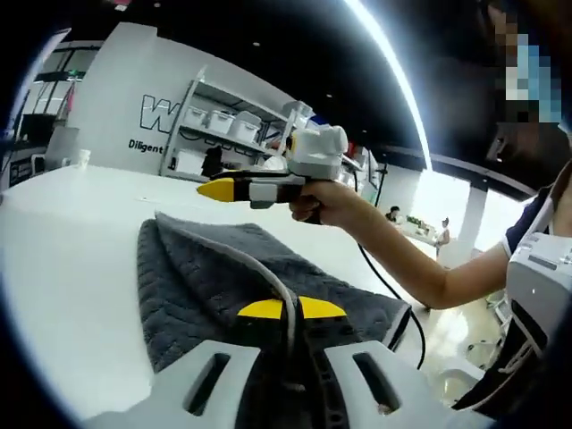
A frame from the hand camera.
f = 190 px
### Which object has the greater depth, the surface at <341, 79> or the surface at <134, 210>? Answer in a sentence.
That would be the surface at <341, 79>.

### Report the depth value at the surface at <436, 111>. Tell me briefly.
Around 5.9 ft.

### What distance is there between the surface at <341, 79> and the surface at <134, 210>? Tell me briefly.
Looks like 9.5 ft.

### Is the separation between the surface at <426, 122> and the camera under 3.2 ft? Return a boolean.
false

